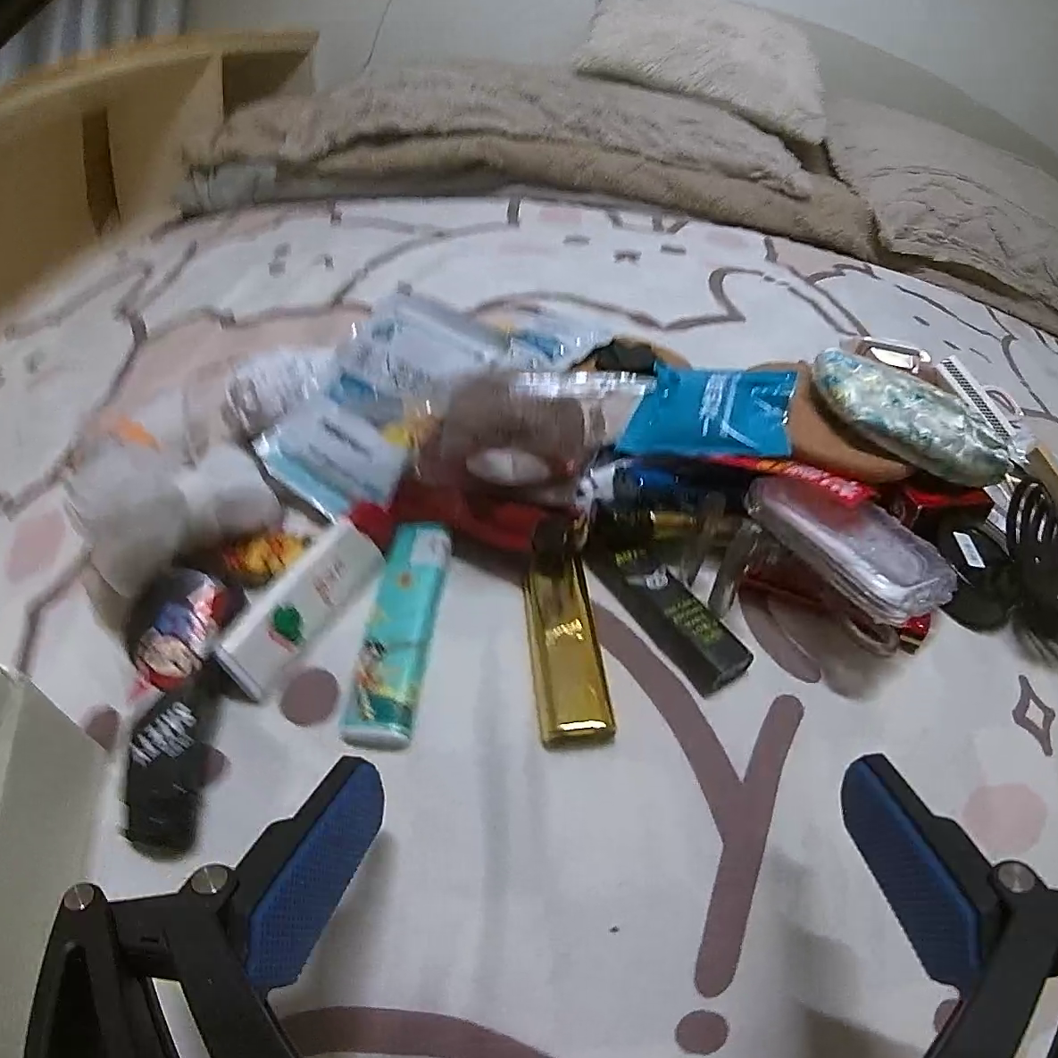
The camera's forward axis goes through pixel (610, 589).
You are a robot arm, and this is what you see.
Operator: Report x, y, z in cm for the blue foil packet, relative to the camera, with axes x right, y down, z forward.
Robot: [4.2, -7.4, 20.0]
